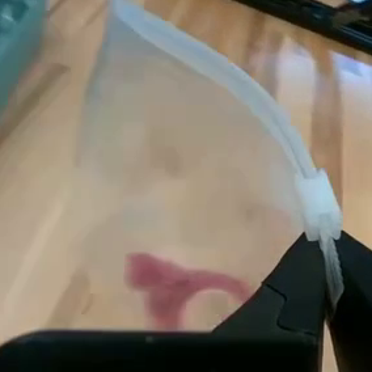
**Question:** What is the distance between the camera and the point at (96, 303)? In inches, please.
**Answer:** 13.6

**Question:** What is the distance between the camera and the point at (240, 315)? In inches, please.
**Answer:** 2.5

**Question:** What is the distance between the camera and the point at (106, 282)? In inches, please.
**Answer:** 14.1

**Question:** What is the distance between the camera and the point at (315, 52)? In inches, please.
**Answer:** 25.3

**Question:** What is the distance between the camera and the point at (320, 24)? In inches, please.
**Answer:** 26.4

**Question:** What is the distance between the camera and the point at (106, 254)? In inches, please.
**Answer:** 14.7

